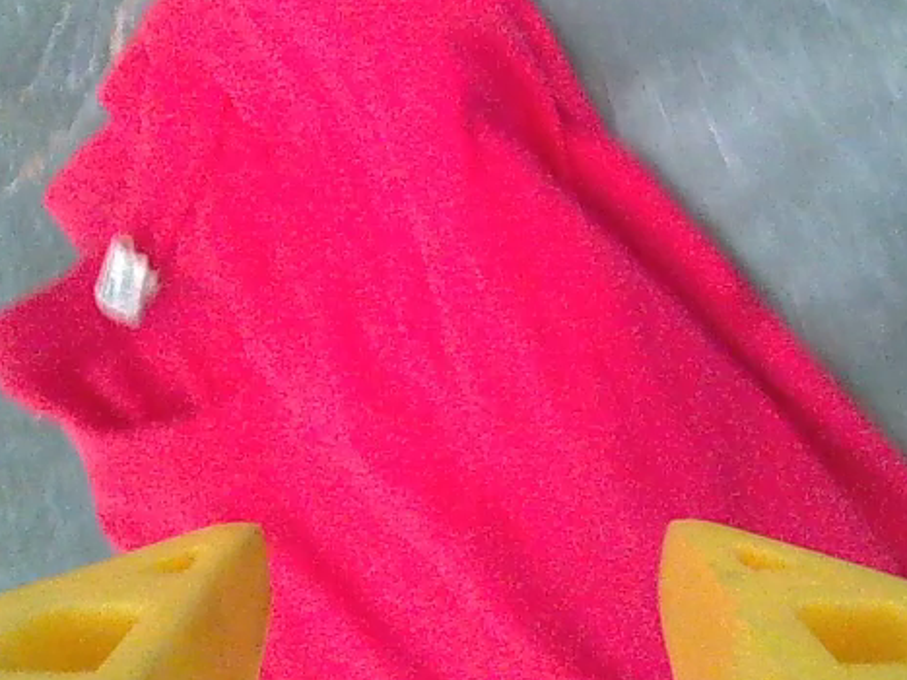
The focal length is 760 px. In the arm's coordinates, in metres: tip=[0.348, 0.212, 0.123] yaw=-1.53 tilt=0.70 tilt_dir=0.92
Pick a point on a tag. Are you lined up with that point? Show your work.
Tag: pixel (125, 280)
Spot straight below the gripper: (682, 418)
Gap right in the picture: about -0.173 m
Gap up in the picture: about 0.028 m
Picture right, in the arm's axes = (cos(yaw), sin(yaw)) = (cos(-1.53), sin(-1.53)) = (0.041, -0.999)
Picture up, in the arm's axes = (-sin(yaw), cos(yaw)) = (0.999, 0.041)
Move = gap right * picture right + gap up * picture up = -0.173 * (0.041, -0.999) + 0.028 * (0.999, 0.041) = (0.021, 0.174) m
Goal = tip + move = (0.348, 0.212) + (0.021, 0.174) = (0.369, 0.386) m
Distance to move = sqrt(0.021^2 + 0.174^2) = 0.175 m
Lined up (within 0.02 m)? 0.175 >= 0.02, so no
